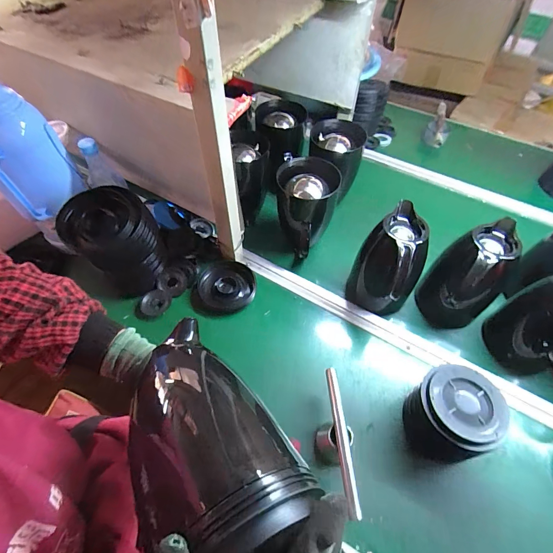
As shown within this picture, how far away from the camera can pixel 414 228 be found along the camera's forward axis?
1.826 feet

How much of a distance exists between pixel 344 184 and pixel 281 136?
0.191m

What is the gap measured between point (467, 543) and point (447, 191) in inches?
30.47

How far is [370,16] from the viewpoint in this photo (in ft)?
2.277

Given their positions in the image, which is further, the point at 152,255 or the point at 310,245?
the point at 310,245

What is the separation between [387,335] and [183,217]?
0.534 meters

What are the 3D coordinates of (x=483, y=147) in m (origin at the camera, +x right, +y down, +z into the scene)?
(0.653, -0.407, 1.007)

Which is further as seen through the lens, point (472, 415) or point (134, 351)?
point (472, 415)

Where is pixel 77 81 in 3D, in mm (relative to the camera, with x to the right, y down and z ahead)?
(-394, -387, 635)

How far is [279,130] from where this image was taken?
29.10 inches

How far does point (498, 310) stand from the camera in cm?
60.8

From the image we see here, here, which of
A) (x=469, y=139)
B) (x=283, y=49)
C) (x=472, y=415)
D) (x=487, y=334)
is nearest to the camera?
(x=472, y=415)

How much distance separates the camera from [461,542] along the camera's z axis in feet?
1.519

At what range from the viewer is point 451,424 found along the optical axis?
451mm

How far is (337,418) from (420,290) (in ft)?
1.089

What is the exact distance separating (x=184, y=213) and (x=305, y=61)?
549 mm

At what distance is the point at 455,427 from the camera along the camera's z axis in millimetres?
449

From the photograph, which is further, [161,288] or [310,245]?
[310,245]

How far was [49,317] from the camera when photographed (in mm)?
353

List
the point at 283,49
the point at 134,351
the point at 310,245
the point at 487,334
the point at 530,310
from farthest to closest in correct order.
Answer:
the point at 283,49 → the point at 310,245 → the point at 487,334 → the point at 530,310 → the point at 134,351

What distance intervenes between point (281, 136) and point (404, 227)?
1.197ft

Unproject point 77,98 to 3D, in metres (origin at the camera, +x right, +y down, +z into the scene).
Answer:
(-0.421, -0.378, 0.679)

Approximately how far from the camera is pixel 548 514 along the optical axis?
1.565 feet
